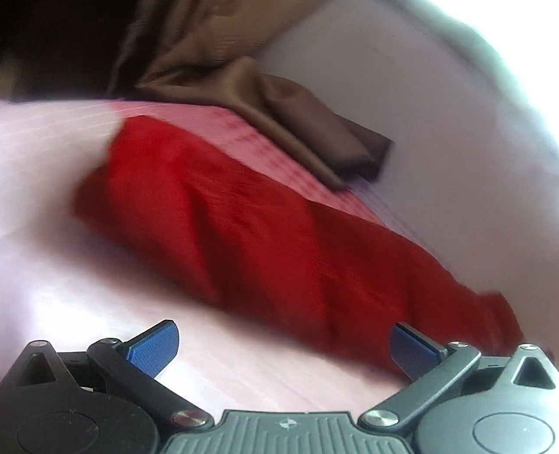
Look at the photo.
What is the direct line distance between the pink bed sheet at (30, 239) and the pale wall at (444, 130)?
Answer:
They're about 67.5 centimetres apart.
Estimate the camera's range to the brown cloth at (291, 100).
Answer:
Somewhere near 57.3 centimetres.
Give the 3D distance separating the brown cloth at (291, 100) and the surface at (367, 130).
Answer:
Just about 16.5 centimetres.
